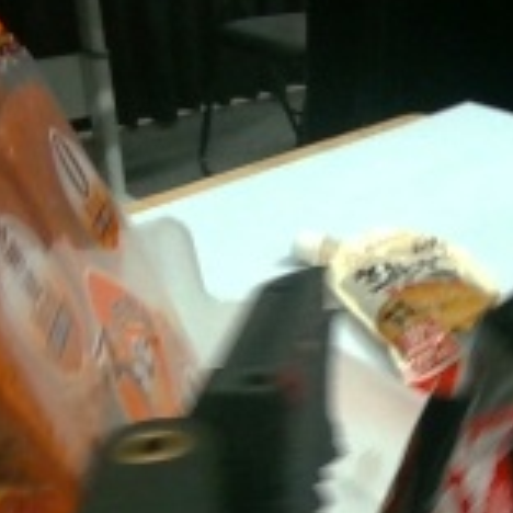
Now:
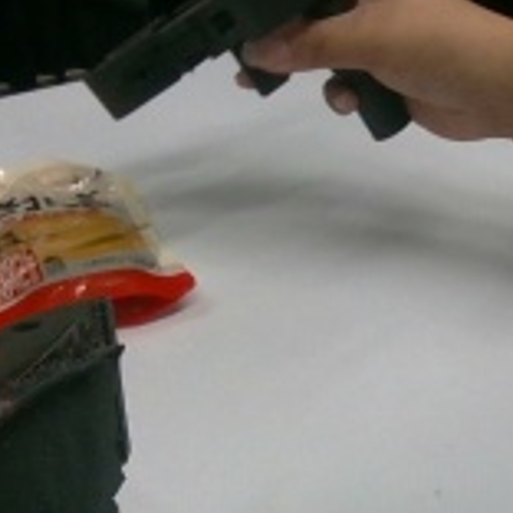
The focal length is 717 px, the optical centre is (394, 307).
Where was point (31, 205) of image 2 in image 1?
[390, 273]
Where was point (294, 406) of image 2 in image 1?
out of view
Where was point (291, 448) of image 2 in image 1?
out of view
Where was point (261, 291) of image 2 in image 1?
out of view
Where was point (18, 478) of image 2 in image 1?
on the gripper
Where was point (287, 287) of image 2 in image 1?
out of view
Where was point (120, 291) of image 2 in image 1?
out of view
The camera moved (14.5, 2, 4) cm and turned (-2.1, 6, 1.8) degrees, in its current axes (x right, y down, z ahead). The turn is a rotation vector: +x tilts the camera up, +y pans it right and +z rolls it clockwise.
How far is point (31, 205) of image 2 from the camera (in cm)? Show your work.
In image 1: (390, 273)
Lens distortion: small
Without the rotation = (390, 273) rotated by (2.1, -6, -1.8) degrees = (313, 248)
Shift in x = 313 - 31 = 282 px
Pixels from centre = 313 - 394 = -81 px
Depth = (focal length * move right - pixels from centre * move ahead) / shift = (717 * 14.5 - (-81) * 4) / 282 = (10396.5 - (-324)) / 282 = 10720.5 / 282 = 38.0 cm
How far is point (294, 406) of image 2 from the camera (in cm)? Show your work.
In image 1: out of view, so can't triangulate
Estimated depth ~ 28.1 cm
